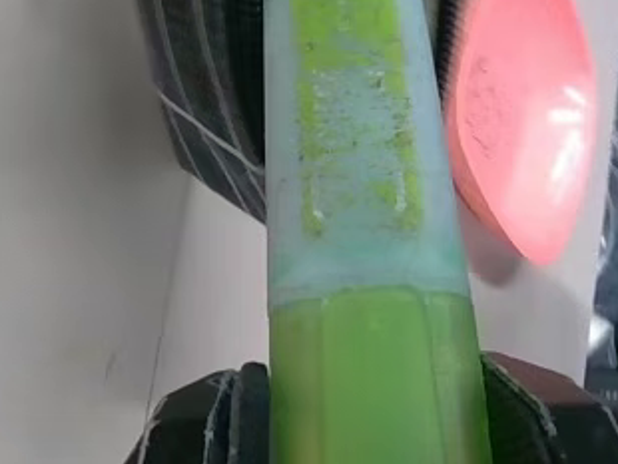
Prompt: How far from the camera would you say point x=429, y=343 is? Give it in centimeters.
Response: 8.5 cm

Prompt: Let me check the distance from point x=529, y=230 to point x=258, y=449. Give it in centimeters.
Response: 37.1 cm

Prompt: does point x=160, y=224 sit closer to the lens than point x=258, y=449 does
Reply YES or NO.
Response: NO

